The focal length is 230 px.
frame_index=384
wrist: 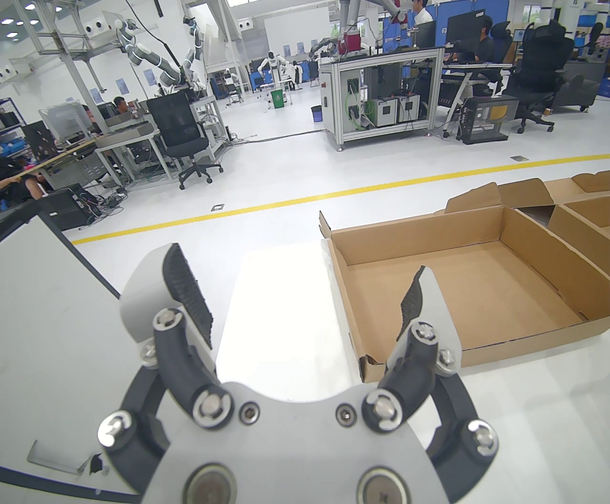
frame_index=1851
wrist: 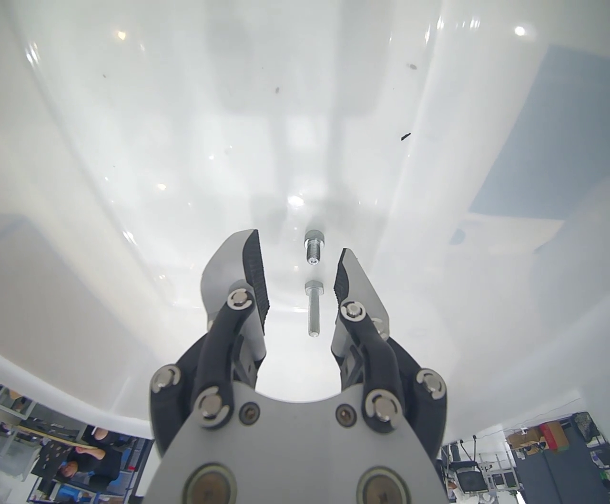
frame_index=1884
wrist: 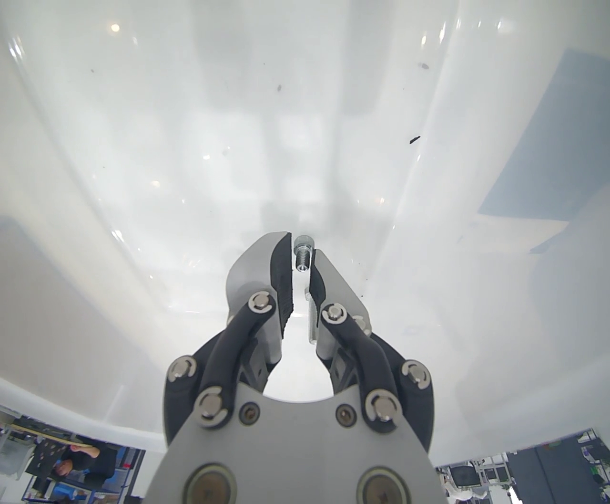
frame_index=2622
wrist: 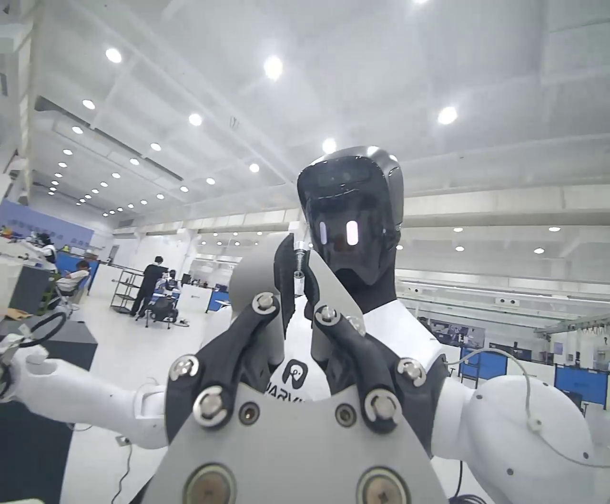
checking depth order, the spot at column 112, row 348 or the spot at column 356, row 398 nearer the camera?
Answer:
the spot at column 356, row 398
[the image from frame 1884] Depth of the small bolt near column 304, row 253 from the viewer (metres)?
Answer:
0.13 meters
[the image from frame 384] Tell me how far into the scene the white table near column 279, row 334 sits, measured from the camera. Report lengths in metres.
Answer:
0.35 meters
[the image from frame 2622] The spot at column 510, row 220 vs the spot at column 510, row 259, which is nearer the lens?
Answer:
the spot at column 510, row 220
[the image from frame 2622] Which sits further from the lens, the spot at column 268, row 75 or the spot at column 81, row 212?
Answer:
the spot at column 81, row 212
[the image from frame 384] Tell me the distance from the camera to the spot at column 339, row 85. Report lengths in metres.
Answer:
2.53 meters
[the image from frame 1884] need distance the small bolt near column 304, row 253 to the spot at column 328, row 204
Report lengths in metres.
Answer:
0.03 meters
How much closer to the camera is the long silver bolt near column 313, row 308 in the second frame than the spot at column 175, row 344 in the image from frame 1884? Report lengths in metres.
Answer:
0.10 meters
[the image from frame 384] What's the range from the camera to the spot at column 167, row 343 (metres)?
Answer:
0.07 meters
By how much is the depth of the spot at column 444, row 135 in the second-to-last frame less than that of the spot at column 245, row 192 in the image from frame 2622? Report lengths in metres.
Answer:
5.90 meters
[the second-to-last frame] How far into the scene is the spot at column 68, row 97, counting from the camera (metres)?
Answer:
0.09 meters
